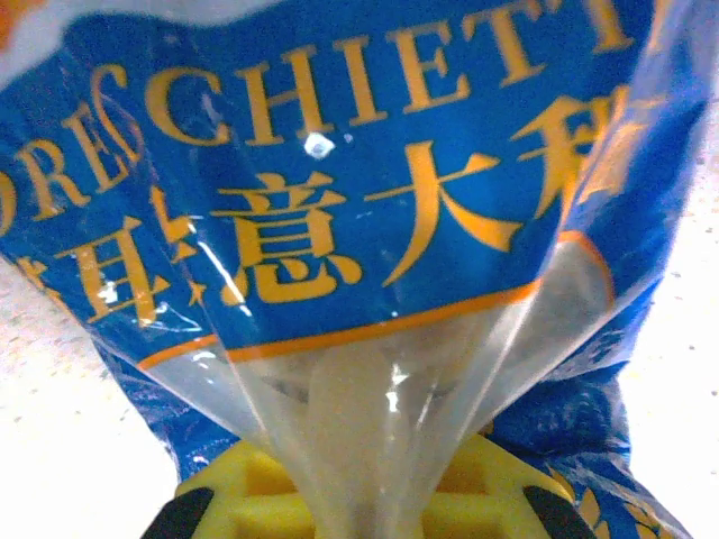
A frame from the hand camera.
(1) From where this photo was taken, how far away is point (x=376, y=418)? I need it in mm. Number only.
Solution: 67
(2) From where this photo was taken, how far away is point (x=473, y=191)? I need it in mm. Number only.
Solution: 72
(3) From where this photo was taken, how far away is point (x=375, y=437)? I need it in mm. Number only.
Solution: 66
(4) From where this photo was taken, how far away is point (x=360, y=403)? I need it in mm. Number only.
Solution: 67
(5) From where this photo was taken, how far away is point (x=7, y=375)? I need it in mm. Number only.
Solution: 162
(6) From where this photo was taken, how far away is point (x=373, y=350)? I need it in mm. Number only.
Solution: 69
